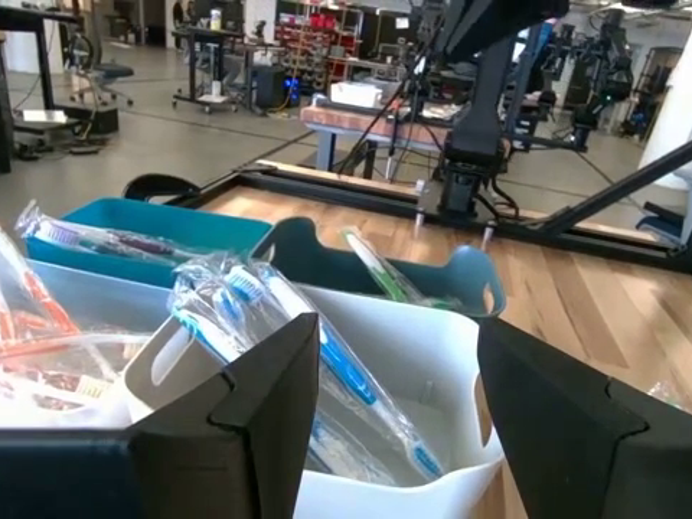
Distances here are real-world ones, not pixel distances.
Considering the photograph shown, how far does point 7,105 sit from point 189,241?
353.3cm

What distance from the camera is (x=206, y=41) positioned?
16.616ft

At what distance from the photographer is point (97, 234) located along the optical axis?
0.415m

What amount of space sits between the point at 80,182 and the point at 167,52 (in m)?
2.799

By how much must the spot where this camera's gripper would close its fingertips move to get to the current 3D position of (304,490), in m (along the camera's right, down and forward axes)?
(-0.033, 0.094, 0.119)

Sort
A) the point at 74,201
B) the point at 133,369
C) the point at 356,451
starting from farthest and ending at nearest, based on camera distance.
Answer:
the point at 74,201 > the point at 356,451 > the point at 133,369

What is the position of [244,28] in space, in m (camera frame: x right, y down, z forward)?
(-1.075, -2.454, 4.976)

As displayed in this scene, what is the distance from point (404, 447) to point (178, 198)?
498mm

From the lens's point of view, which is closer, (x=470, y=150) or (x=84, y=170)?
(x=470, y=150)

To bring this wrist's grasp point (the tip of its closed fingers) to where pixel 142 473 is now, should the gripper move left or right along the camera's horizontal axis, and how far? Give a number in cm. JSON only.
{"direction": "left", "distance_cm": 2.8}

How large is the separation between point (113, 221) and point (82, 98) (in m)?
4.683

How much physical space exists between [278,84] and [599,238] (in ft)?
16.296

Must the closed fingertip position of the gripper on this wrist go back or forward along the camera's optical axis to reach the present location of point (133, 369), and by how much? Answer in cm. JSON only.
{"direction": "forward", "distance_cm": 13.4}

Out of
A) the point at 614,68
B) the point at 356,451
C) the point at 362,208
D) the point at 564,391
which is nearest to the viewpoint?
the point at 564,391

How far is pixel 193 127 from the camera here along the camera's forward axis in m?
4.707

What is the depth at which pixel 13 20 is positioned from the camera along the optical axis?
3547 mm

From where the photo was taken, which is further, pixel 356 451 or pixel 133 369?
pixel 356 451

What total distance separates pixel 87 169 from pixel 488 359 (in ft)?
12.510

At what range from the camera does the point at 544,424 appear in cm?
7.6

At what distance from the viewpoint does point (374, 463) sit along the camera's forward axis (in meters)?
0.272

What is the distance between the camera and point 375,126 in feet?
5.650

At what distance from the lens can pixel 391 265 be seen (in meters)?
0.460

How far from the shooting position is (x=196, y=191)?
2.187ft

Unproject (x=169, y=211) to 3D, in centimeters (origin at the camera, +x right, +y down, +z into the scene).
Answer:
(-18.1, -5.0, 48.4)

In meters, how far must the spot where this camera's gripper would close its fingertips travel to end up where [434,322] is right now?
0.230

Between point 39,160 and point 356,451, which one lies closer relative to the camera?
point 356,451

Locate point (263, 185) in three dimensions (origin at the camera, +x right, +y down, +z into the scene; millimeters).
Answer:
(-139, -125, 792)
